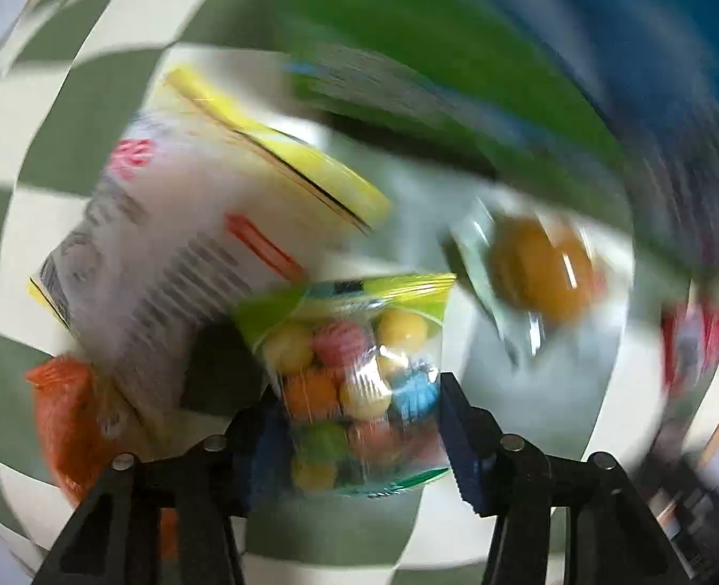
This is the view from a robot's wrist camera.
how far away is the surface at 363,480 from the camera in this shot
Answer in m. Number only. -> 0.094
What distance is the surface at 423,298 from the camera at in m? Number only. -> 0.098
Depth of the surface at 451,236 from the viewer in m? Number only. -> 0.113
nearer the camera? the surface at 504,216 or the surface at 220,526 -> surface at 220,526
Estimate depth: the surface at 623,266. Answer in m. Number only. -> 0.115
